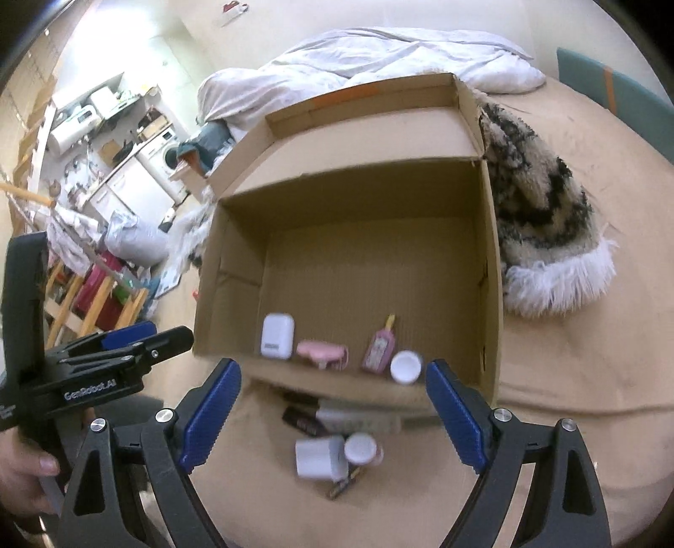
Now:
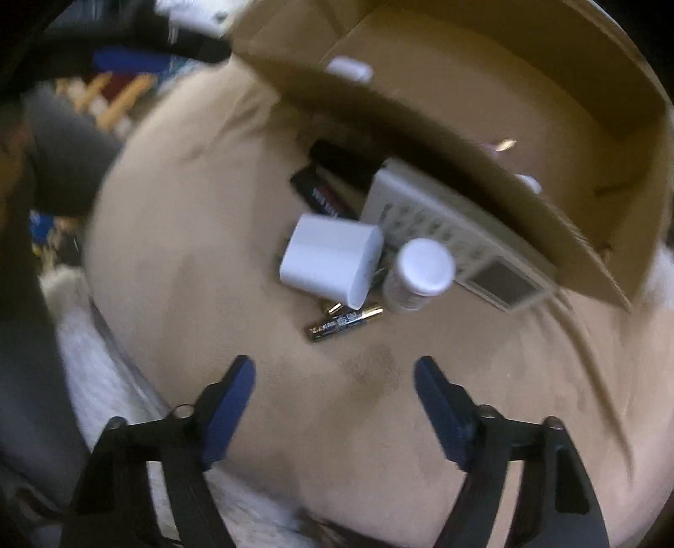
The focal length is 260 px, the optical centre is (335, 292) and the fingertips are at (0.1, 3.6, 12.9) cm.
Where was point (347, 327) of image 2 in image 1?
[347, 486]
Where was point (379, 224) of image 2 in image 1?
[337, 429]
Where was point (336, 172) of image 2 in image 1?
[304, 404]
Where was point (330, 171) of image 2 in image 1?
[302, 404]
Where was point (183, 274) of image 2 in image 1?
[248, 490]
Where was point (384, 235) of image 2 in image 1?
[341, 433]
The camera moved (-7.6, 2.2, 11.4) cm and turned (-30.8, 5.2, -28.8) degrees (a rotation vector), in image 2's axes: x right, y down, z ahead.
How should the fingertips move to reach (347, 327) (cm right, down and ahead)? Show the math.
Match in image 1: (347, 486)
Lens distortion: too large to triangulate
Depth by eye ≈ 14.3 cm
Right of the camera = (x - centre x) · depth / focal length = (347 - 335) · 14.3 / 260 = 0.7 cm
Down from the camera = (y - centre y) · depth / focal length = (327 - 292) · 14.3 / 260 = 1.9 cm
Offset = (right, down, depth) - fingertips = (0.7, 1.9, 14.3) - (0.1, 3.6, 12.9) = (0.6, -1.7, 1.4) cm
Between the fingers? no
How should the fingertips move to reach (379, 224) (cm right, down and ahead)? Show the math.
Match in image 1: (337, 429)
Lens distortion: too large to triangulate
Depth by eye ≈ 14.1 cm
Right of the camera ≈ 2.5 cm
Down from the camera ≈ -3.8 cm
Offset = (right, down, depth) - fingertips = (2.5, -3.8, 14.1) - (0.1, 3.6, 12.9) = (2.4, -7.4, 1.2) cm
Between the fingers? no
